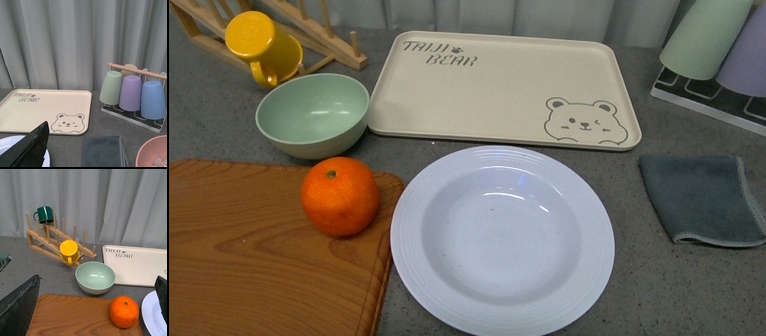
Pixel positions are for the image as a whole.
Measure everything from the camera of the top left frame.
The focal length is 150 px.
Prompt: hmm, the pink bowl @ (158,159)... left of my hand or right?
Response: right

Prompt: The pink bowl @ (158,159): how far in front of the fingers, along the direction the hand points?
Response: approx. 16.0 centimetres

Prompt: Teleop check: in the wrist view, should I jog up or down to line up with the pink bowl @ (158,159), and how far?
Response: 26.2 centimetres down

